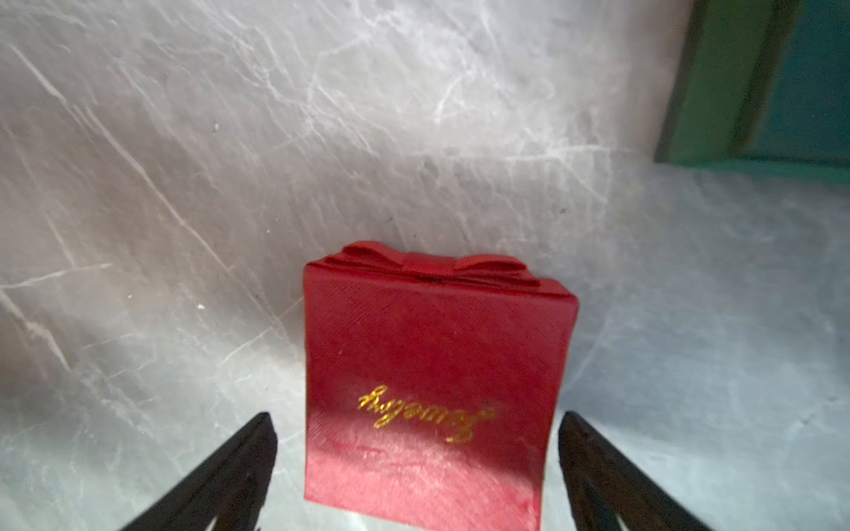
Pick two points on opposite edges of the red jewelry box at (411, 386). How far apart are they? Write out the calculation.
Physical size ≈ 8.0 cm
Endpoints: (306, 375), (556, 402)
Size in the image = sqrt((556 - 306)^2 + (402 - 375)^2) = 251 px
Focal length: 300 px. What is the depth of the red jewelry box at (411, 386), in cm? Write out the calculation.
Distance from the camera = focal length * physical size / size in the image = 300 * 8.0 / 251 = 9.6 cm
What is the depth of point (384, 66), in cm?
10.1
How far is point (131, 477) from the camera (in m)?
0.154
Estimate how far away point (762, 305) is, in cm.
9.5
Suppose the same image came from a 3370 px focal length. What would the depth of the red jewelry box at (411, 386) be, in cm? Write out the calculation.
Distance from the camera = focal length * physical size / size in the image = 3370 * 8.0 / 251 = 107.4 cm
